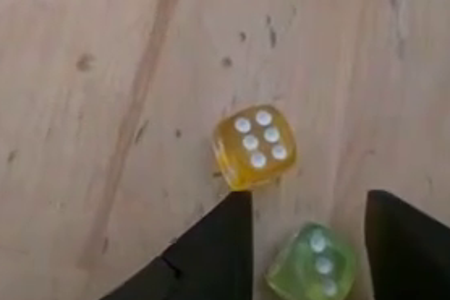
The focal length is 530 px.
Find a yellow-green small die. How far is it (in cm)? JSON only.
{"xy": [311, 266], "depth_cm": 9.9}
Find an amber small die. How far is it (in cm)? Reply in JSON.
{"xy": [256, 143], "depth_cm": 10.4}
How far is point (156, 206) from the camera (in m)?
0.105
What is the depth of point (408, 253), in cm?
8.0
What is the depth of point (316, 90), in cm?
12.0
